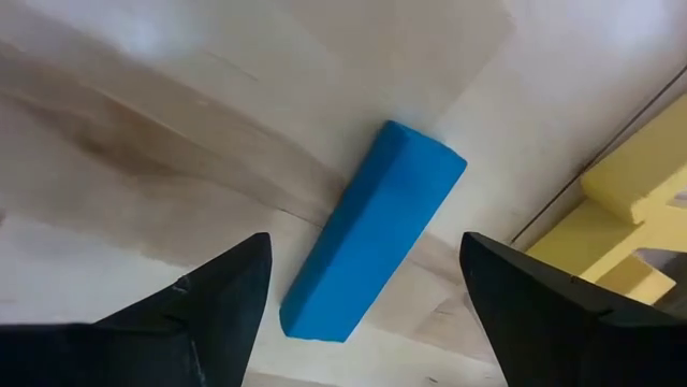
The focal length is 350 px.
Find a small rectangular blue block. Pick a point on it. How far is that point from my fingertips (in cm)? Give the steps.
Where the fingertips would meet: pixel (376, 251), depth ≈ 10.9 cm
Small rectangular blue block: pixel (411, 170), depth ≈ 11.4 cm
Ahead = object depth − fingertip depth = 11.4 − 10.9 = 0.5 cm
Right of the fingertips ≈ 1.2 cm
Down from the fingertips ≈ -2.5 cm
Distance = √(ahead² + right² + down²) = √(0.5² + 1.2² + (-2.5)²) = 2.8 cm
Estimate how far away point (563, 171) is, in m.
0.160
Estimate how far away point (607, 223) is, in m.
0.153
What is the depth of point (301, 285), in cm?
13.6
